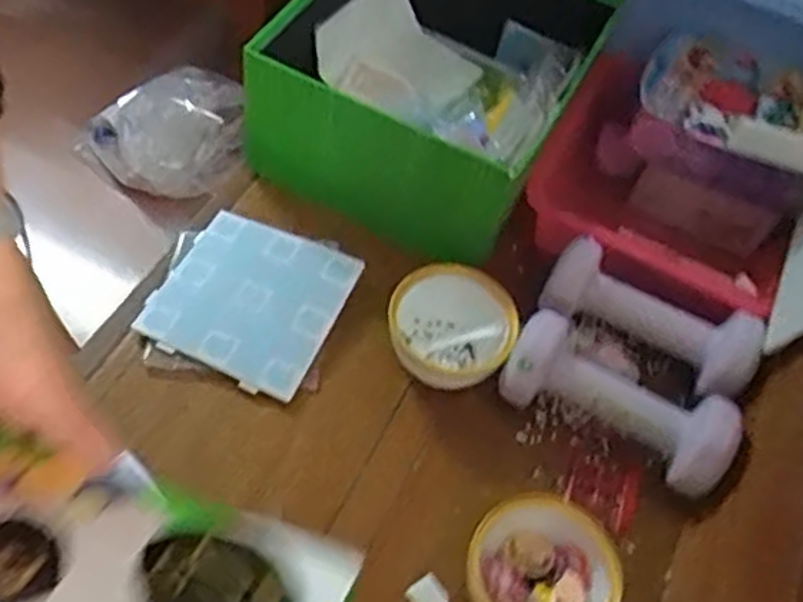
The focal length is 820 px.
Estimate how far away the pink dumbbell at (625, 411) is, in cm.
62.7
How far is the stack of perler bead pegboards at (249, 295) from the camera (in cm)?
68.0
